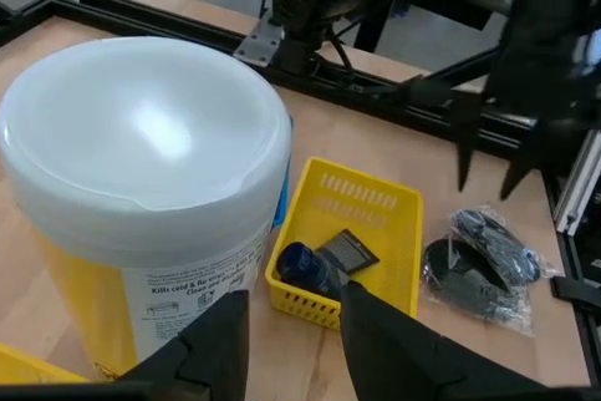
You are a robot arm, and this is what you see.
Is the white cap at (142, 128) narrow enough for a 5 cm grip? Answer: no
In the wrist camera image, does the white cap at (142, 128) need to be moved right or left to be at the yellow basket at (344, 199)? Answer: right
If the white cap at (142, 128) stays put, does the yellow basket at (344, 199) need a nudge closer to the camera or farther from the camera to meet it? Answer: closer
